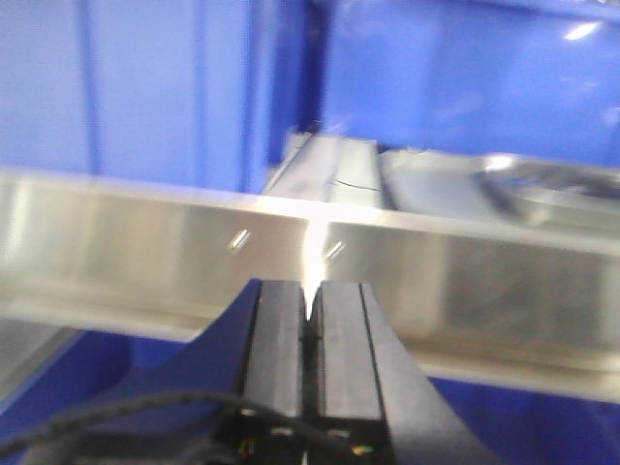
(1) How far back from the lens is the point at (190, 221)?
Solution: The camera is 27.1 cm from the point at (190, 221).
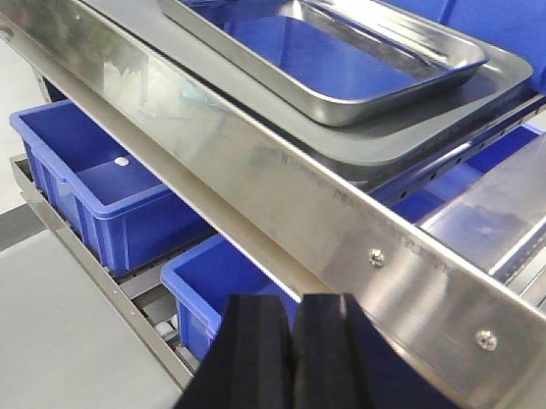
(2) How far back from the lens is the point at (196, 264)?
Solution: The camera is 72.9 cm from the point at (196, 264).
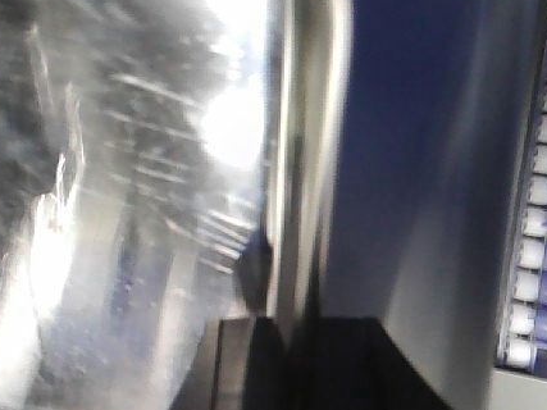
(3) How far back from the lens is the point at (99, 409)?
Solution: The camera is 17.5 cm from the point at (99, 409).
